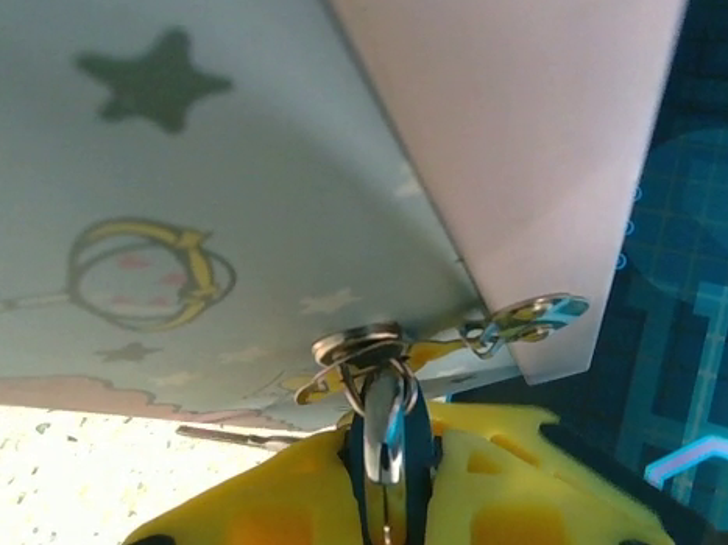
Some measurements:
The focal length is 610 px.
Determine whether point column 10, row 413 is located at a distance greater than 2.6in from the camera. Yes
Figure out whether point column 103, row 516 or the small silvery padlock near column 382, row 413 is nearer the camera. The small silvery padlock near column 382, row 413
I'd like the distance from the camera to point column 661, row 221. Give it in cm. 61.6cm
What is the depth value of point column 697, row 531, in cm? 11.0cm
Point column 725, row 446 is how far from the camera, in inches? 22.7in
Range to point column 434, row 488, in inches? 2.9in
